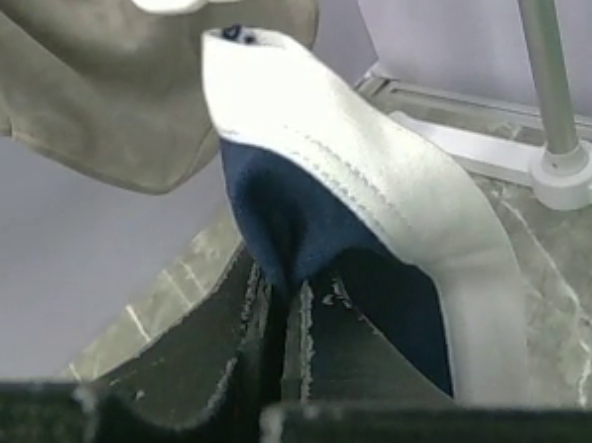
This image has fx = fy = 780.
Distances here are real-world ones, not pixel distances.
Input: Please determine how far apart pixel column 82, row 198 and pixel column 321, row 315 are. No need to be exact. Tell me briefly.
Output: Roughly 0.58 metres.
Input: Distance of pixel column 193, row 362 from the lens? No need to be exact. Tell me briefly.
Output: Estimated at 0.09 metres.
Input: I want to know how far pixel column 82, row 198 is from the camera. No need to be exact. Tell me briefly.
Output: Depth: 0.66 metres.
